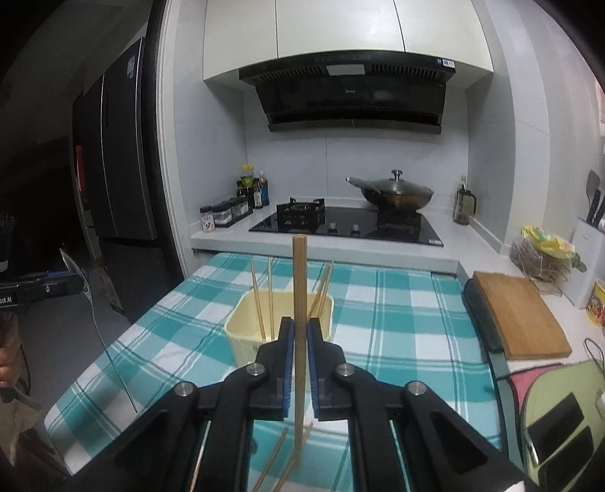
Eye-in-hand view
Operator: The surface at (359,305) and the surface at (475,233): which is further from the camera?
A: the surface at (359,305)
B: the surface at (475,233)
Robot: B
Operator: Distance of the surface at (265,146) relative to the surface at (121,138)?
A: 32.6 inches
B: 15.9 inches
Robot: A
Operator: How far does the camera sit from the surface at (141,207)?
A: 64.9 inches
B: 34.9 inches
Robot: B
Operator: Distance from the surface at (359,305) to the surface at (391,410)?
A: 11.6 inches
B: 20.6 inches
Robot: B
